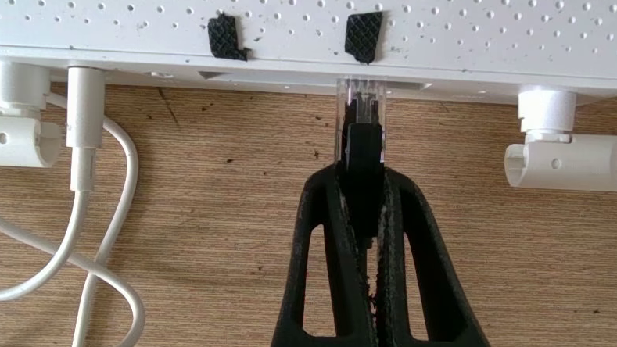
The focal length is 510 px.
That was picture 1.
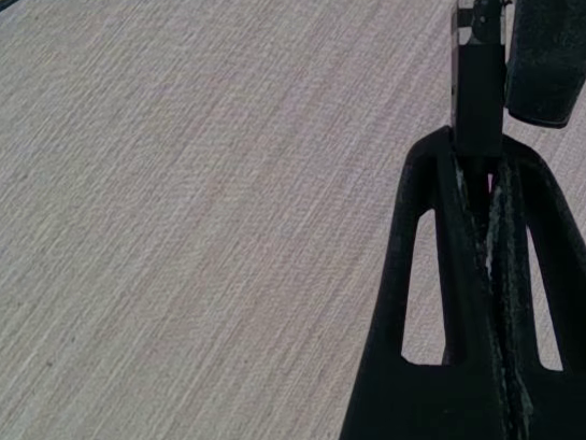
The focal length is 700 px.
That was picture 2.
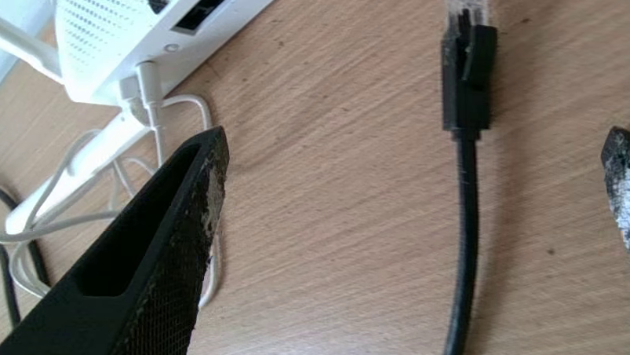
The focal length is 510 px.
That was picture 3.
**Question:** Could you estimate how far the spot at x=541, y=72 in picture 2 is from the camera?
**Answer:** 4.1 in.

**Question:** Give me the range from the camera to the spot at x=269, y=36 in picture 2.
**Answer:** 11.6 in.

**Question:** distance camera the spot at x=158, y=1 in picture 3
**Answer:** 7.5 in.

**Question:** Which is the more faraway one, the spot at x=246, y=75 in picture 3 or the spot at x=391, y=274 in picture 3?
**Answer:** The spot at x=246, y=75 in picture 3.

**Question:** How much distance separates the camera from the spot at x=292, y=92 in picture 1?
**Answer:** 5.7 in.

